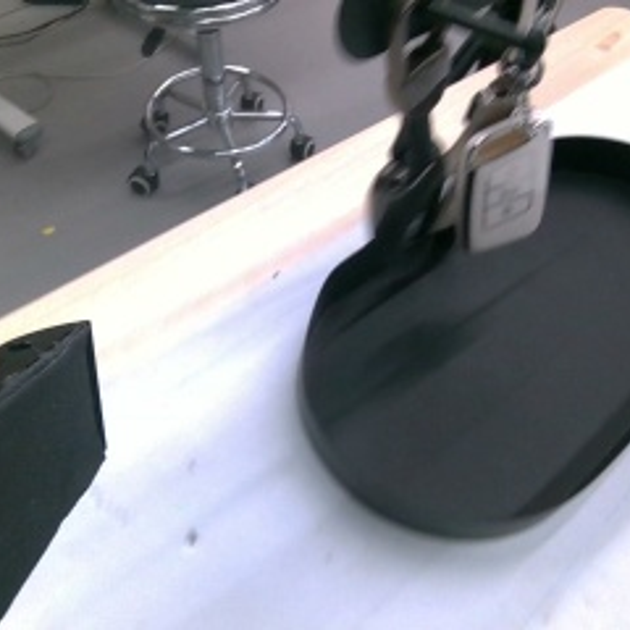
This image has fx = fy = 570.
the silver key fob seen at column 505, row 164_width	3.4 cm
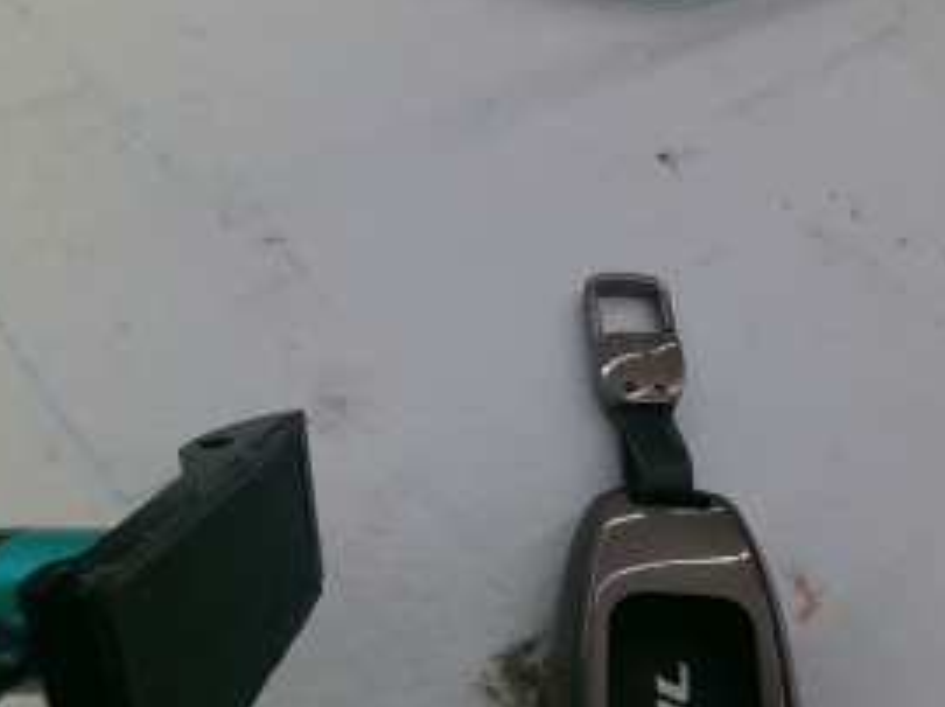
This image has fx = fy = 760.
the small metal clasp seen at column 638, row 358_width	2.0 cm
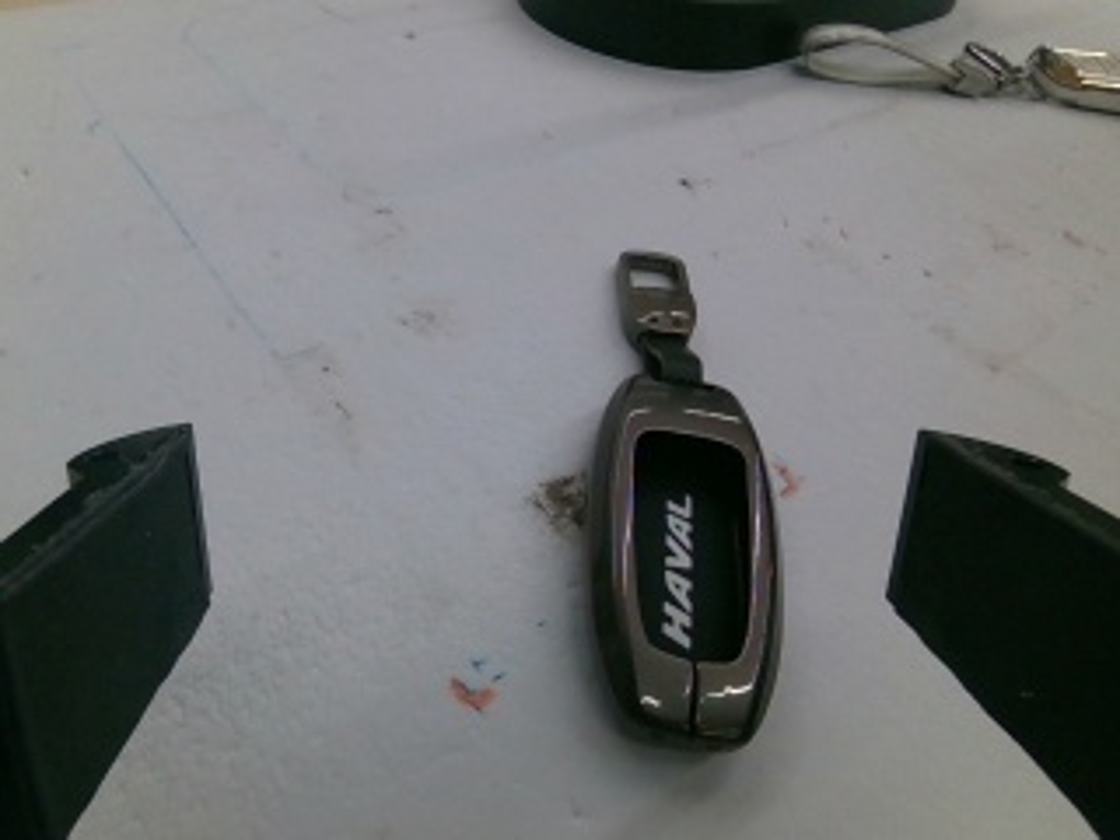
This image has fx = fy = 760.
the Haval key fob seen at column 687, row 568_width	4.0 cm
